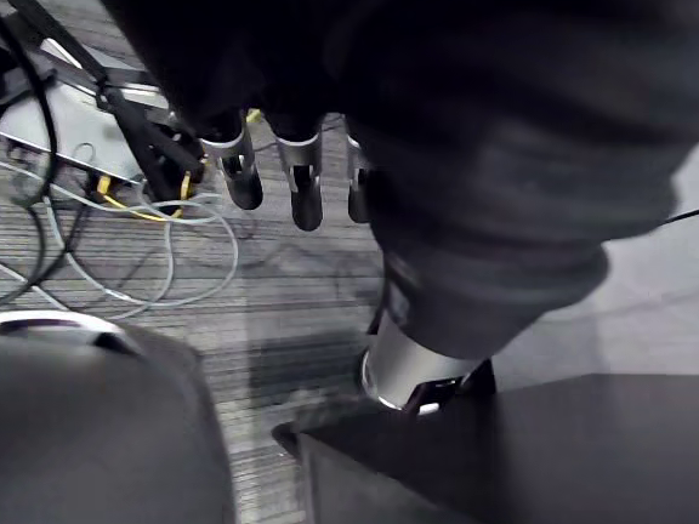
the wood-pattern floor located at (253, 283) z distance from camera:
58.1 cm
sensor-to-point at (692, 167) distance:
45.7 cm
measured depth of the point at (168, 197):
52.3 cm
